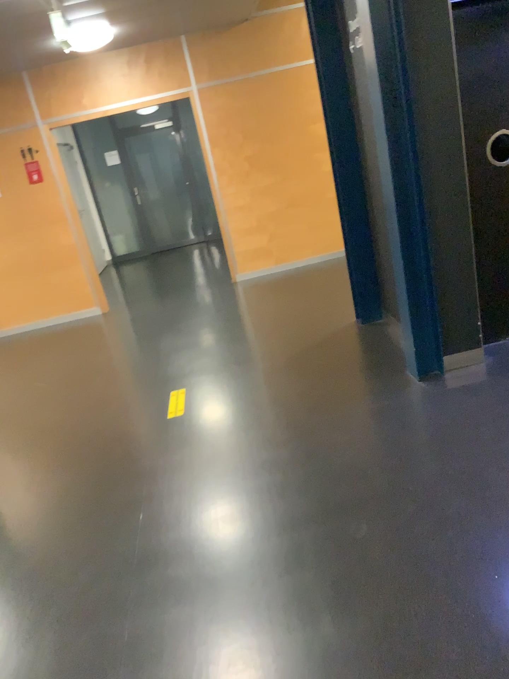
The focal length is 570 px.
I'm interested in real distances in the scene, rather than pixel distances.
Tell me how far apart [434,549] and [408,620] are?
0.31 metres

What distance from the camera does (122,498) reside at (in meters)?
2.65

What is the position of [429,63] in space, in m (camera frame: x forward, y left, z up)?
(2.71, -0.84, 1.28)

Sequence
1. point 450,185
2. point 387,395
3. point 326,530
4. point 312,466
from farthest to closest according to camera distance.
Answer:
point 387,395 → point 450,185 → point 312,466 → point 326,530

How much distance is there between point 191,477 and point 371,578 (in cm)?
108

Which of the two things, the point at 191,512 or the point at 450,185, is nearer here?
the point at 191,512

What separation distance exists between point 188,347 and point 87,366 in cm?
88

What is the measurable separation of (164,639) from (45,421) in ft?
7.29

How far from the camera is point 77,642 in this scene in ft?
6.22

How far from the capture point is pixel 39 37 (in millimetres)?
4473

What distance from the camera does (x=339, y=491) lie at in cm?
236

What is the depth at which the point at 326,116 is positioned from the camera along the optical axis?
12.5 feet

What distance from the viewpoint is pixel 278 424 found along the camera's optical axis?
9.91ft

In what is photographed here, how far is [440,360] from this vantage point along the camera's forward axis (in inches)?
125

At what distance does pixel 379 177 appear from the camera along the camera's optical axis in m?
3.08

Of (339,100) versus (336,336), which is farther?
(336,336)

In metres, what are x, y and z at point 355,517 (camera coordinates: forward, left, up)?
(2.18, -0.39, -0.71)

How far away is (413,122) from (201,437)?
6.37 ft

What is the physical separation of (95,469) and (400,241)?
1.99 m

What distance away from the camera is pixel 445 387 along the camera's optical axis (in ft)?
9.85

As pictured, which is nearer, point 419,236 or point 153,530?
point 153,530

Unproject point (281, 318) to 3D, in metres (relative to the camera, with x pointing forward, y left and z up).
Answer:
(4.63, -0.23, 0.11)

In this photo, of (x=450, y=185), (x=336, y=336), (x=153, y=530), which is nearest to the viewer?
(x=153, y=530)
